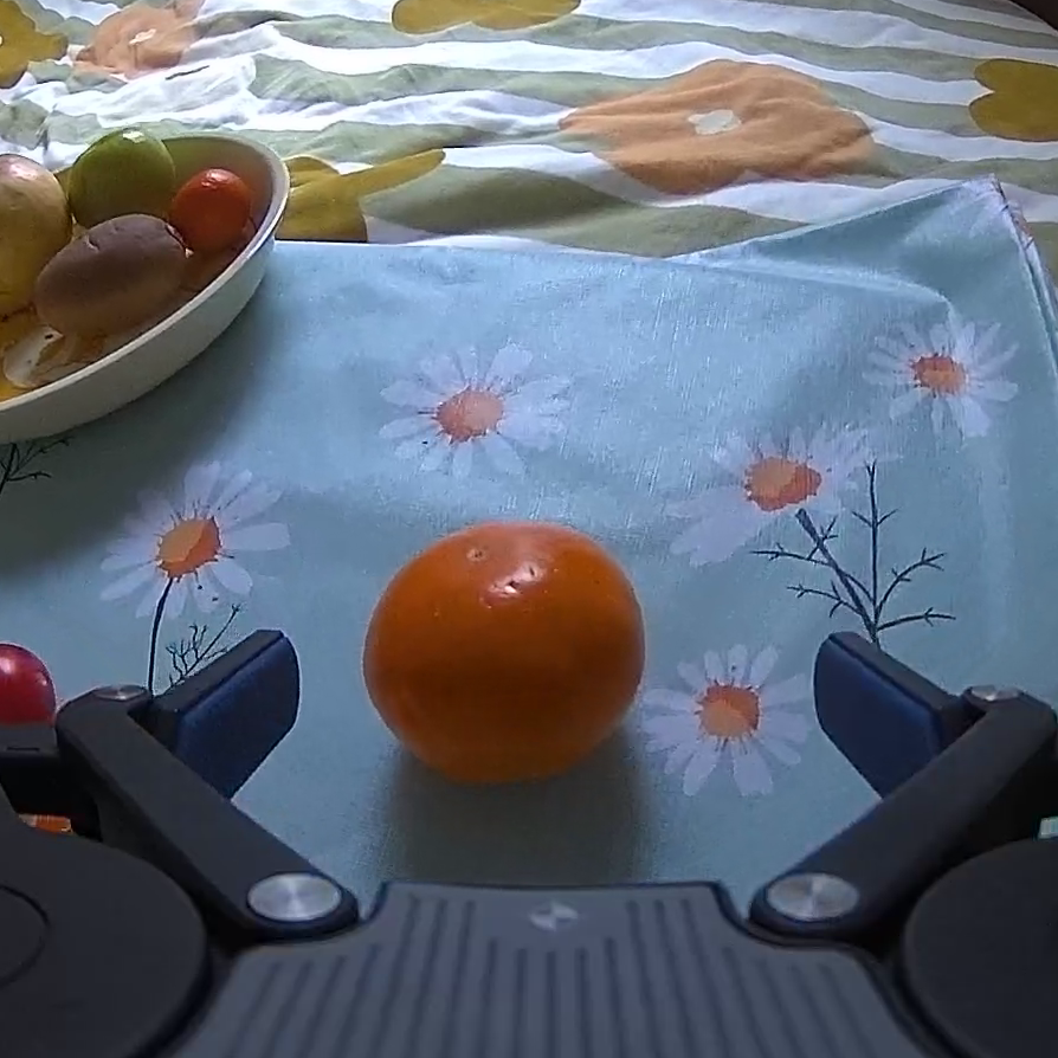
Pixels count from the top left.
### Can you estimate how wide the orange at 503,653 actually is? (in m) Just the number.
0.053

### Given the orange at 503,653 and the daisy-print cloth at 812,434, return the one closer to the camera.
orange

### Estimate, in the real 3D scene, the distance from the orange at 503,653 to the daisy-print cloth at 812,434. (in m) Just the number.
0.141

